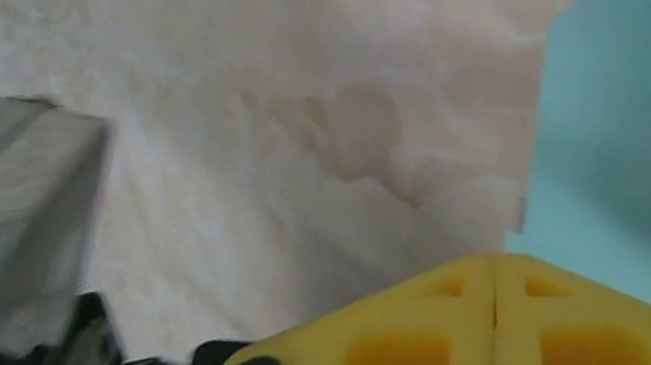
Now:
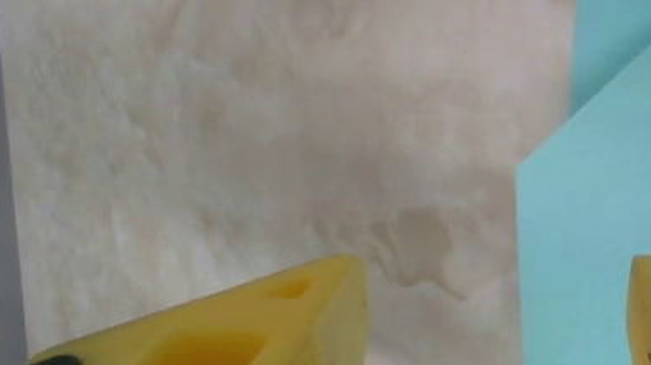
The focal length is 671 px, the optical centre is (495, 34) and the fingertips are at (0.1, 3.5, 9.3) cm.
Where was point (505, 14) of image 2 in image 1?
out of view
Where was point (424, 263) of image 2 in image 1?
[366, 155]
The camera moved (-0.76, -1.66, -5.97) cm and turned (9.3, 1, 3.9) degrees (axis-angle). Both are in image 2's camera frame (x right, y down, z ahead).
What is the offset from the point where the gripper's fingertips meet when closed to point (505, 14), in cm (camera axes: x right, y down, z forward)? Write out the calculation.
Match in image 1: out of view, so can't triangulate
Estimated depth ≈ 18.1 cm
Right of the camera = (x - centre x) * depth / focal length = (505 - 495) * 18.1 / 671 = 0.3 cm
Down from the camera = (y - centre y) * depth / focal length = (14 - 34) * 18.1 / 671 = -0.5 cm
From the fingertips = (right, down, depth) - fingertips = (0.3, -0.5, 18.1) - (0.1, 3.5, 9.3) = (0.2, -4.0, 8.8) cm
Between the fingers? no
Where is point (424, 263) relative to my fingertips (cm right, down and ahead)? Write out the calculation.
Match in image 1: (366, 155)
Lens distortion: small
Corrected for the turn = (366, 155) rotated by (-9.3, -1, -3.9) degrees = (360, 282)
Disparity in x = 360 - 424 = -64 px
Pixels from centre = 360 - 495 = -135 px
Depth = (focal length * move right - pixels from centre * move ahead) / disparity = (671 * (-0.76) - (-135) * (-5.97)) / (-64) = (-509.96 - 805.95) / (-64) = -1315.91 / (-64) = 20.6 cm
Right of the camera = (x - centre x) * depth / focal length = (424 - 495) * 20.6 / 671 = -2.2 cm
Down from the camera = (y - centre y) * depth / focal length = (263 - 34) * 20.6 / 671 = 7.0 cm
From the fingertips = (right, down, depth) - fingertips = (-2.2, 7.0, 20.6) - (0.1, 3.5, 9.3) = (-2.3, 3.5, 11.3) cm
Between the fingers? no
